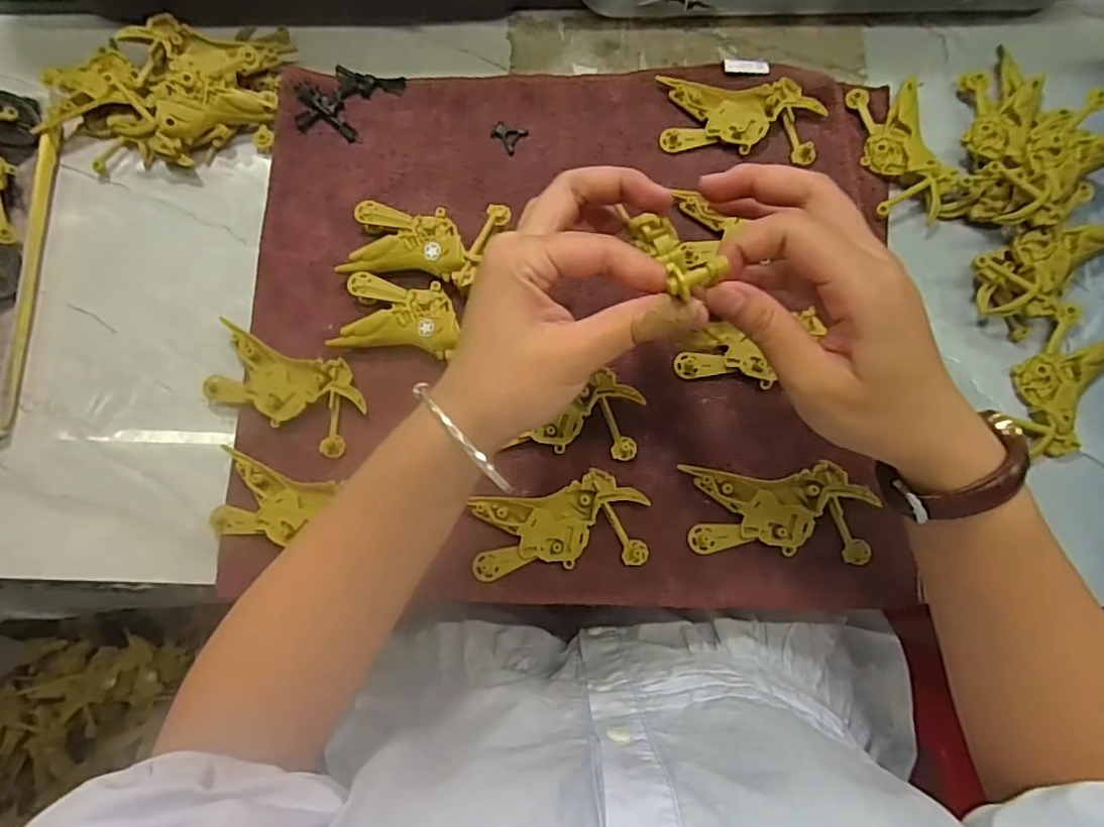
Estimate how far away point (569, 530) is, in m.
0.339
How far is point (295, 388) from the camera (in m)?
0.357
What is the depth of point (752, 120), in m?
0.388
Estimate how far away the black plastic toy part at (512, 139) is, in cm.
40.2
